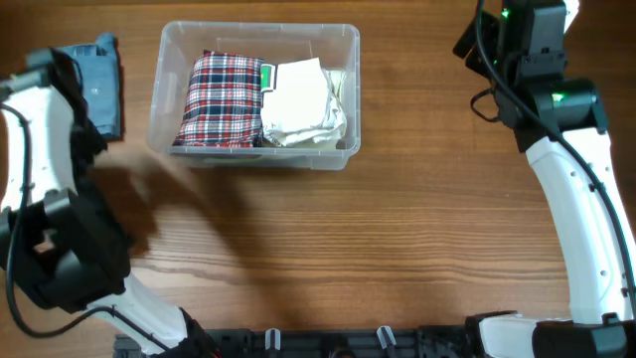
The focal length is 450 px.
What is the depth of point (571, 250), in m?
0.434
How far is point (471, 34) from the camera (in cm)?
61.5
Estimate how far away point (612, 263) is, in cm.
40.1
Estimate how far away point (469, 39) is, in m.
0.619
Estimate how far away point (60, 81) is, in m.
0.572
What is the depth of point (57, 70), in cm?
57.2
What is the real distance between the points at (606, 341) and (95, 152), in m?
0.716
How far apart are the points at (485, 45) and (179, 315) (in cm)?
58.0
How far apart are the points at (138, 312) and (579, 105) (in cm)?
55.0
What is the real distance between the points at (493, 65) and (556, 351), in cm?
33.7
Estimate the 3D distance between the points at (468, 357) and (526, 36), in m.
0.499
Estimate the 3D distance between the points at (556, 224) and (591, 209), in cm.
4.4
